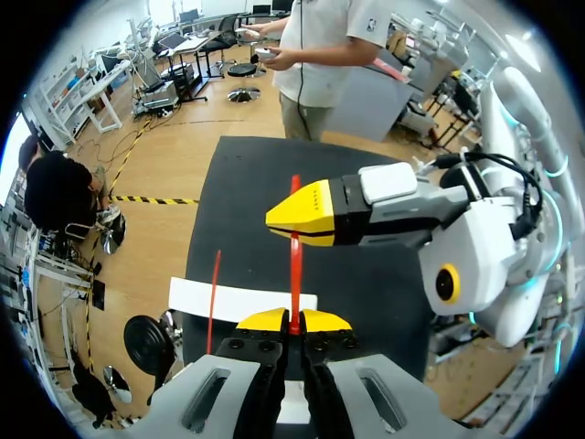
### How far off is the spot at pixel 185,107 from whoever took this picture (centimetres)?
Roughly 166.1 centimetres from the viewpoint.

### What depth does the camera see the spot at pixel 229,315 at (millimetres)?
About 297 millimetres from the camera.

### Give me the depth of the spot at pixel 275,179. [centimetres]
Approximately 52.7 centimetres.

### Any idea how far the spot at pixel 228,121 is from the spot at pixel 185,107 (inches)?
About 28.5 inches apart.

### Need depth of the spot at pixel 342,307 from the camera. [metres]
The spot at pixel 342,307 sits about 0.430 metres away.

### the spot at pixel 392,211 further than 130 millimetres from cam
Nope

